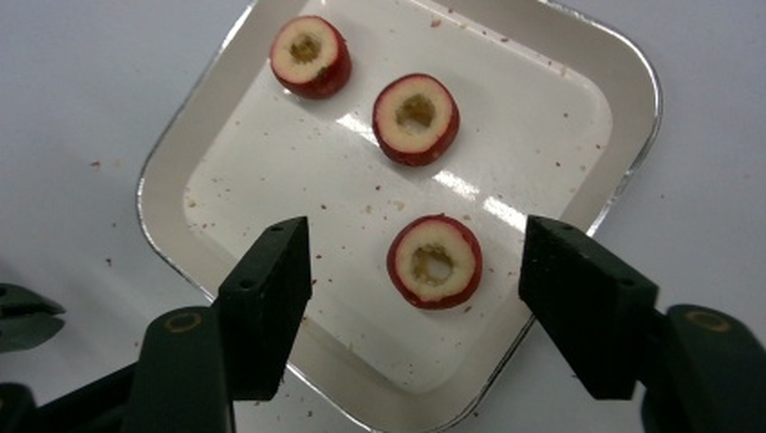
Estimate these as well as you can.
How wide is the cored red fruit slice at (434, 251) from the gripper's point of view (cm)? About 2.9 centimeters.
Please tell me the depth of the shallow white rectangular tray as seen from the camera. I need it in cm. About 16.2 centimeters from the camera.
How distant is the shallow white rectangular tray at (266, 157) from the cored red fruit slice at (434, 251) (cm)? About 8.2 centimeters apart.
